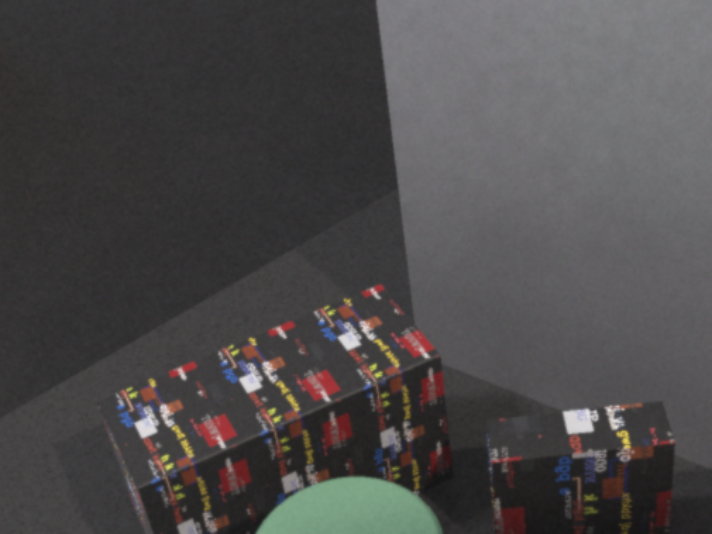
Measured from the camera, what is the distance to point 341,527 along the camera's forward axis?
47.9 cm

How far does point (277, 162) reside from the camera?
241.7 cm

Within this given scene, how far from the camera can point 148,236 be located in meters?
2.28

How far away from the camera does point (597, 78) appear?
1.695 feet

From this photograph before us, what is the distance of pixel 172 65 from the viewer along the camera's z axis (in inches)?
109.04

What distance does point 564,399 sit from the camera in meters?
0.66

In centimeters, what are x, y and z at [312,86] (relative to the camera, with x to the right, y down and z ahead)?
(-9.4, -38.9, 262.8)

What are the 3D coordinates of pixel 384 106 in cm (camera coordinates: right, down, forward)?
(5.9, -33.5, 253.3)

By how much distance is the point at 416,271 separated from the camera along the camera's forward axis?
0.67m

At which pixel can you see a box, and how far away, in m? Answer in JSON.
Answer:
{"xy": [581, 478], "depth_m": 0.557}

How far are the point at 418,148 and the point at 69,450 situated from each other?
261 millimetres

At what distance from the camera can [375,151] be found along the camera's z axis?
2.41 m
